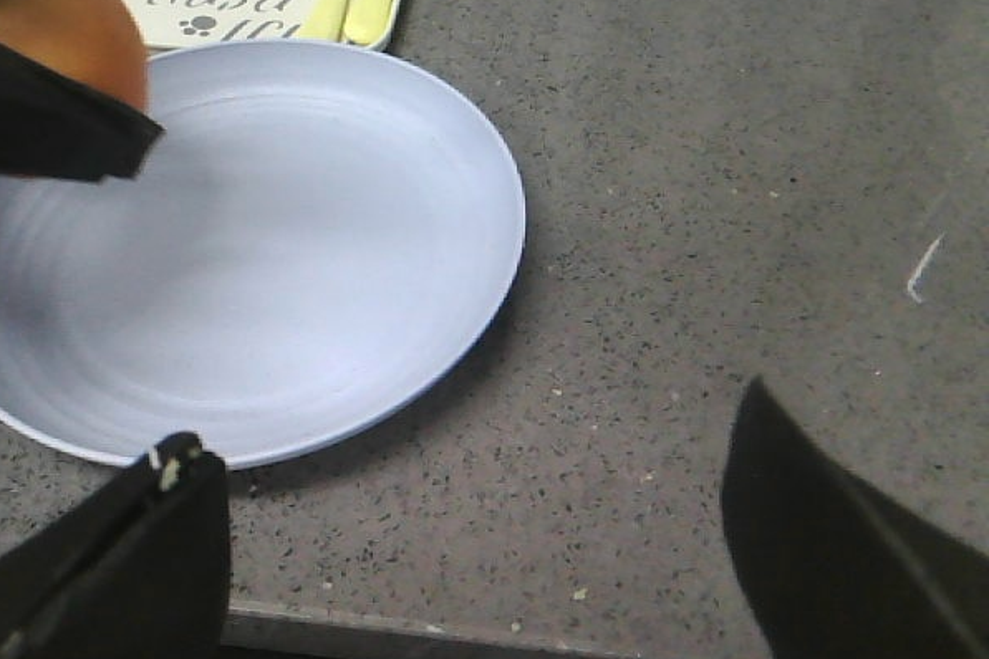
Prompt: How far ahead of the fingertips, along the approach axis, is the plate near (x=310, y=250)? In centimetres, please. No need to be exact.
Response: I'd say 23 cm.

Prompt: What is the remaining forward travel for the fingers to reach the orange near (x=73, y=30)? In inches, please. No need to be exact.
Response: Still 5 in.

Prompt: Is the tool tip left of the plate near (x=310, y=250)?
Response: no

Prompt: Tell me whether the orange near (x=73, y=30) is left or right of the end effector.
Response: Left for the orange near (x=73, y=30).

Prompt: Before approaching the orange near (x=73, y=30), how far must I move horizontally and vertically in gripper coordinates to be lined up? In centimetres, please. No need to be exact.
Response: The gripper should go 10 cm left and 5 cm up.

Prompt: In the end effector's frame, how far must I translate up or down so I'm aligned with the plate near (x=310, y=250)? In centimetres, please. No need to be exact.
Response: The TCP, moving up or down in the gripper's own frame to center on the plate near (x=310, y=250), needs to go 5 cm down.

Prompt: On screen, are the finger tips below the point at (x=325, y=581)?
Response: No.

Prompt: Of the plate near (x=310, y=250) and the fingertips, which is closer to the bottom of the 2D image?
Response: The fingertips are closer to the bottom edge than the plate near (x=310, y=250).

